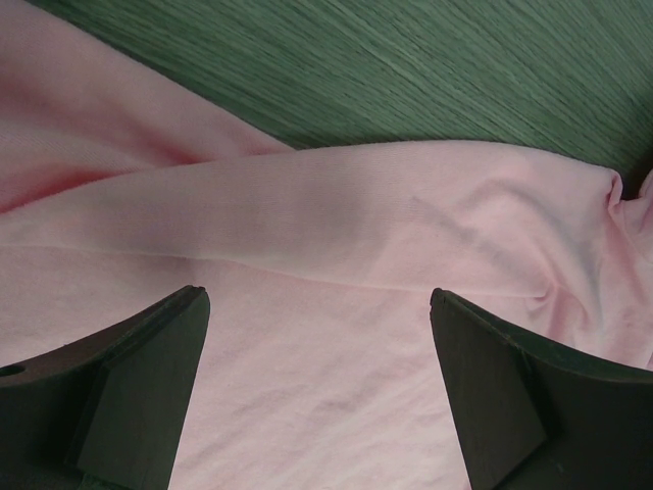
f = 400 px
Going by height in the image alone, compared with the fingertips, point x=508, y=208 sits higher.
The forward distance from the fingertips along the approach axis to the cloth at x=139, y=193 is 1.9 cm.
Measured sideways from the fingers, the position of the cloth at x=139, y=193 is 6.0 cm left.
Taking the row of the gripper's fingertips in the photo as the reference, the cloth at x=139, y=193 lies above it.
